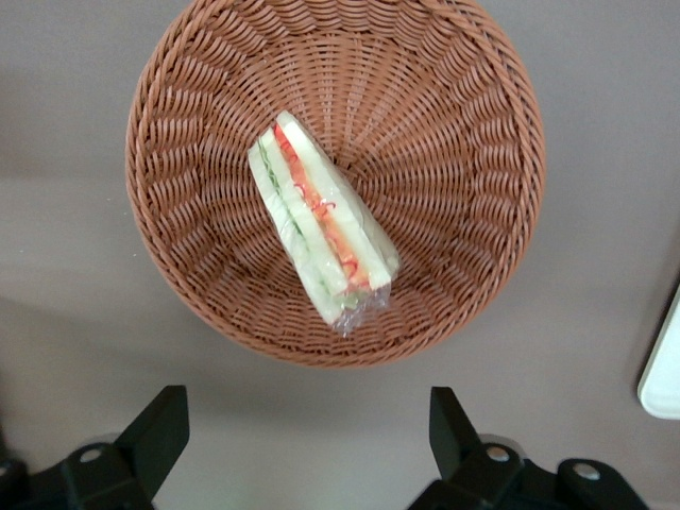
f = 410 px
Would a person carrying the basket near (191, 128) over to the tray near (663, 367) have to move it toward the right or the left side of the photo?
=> Right
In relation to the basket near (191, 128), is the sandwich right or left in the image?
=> Right
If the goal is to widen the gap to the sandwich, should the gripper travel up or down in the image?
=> Down
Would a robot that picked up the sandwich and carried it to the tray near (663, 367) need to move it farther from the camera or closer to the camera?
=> Farther
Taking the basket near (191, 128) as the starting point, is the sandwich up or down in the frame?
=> Down
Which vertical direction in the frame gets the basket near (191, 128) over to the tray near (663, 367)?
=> Down
